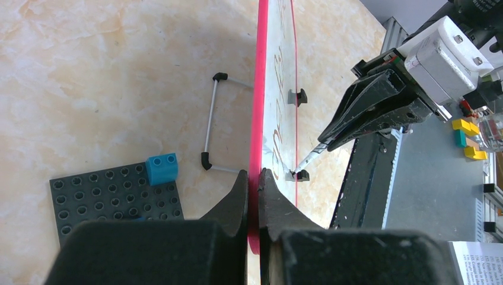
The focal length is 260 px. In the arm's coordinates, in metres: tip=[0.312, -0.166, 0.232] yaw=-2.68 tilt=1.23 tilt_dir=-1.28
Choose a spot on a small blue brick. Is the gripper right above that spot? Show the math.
Small blue brick: at (161, 164)
Spot straight below the gripper: (181, 203)
Error right in the picture ≈ -0.034 m
Error up in the picture ≈ 0.039 m
Picture right, in the arm's axes = (cos(yaw), sin(yaw)) = (cos(-2.68), sin(-2.68)) = (-0.895, -0.445)
Picture up, in the arm's axes = (-sin(yaw), cos(yaw)) = (0.445, -0.895)
Move = error right * picture right + error up * picture up = -0.034 * (-0.895, -0.445) + 0.039 * (0.445, -0.895) = (0.048, -0.020) m
Target = tip + move = (0.312, -0.166) + (0.048, -0.020) = (0.360, -0.186) m
Distance to move = sqrt(0.048^2 + (-0.020)^2) = 0.052 m
Lined up (within 0.02 m)? 0.052 >= 0.02, so no
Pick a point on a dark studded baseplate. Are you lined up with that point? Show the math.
Dark studded baseplate: at (110, 194)
Spot straight below the gripper: (181, 203)
Error right in the picture ≈ -0.084 m
Error up in the picture ≈ 0.005 m
Picture right, in the arm's axes = (cos(yaw), sin(yaw)) = (cos(-2.68), sin(-2.68)) = (-0.895, -0.445)
Picture up, in the arm's axes = (-sin(yaw), cos(yaw)) = (0.445, -0.895)
Move = error right * picture right + error up * picture up = -0.084 * (-0.895, -0.445) + 0.005 * (0.445, -0.895) = (0.077, 0.033) m
Target = tip + move = (0.312, -0.166) + (0.077, 0.033) = (0.389, -0.133) m
Distance to move = sqrt(0.077^2 + 0.033^2) = 0.084 m
Lined up (within 0.02 m)? 0.084 >= 0.02, so no
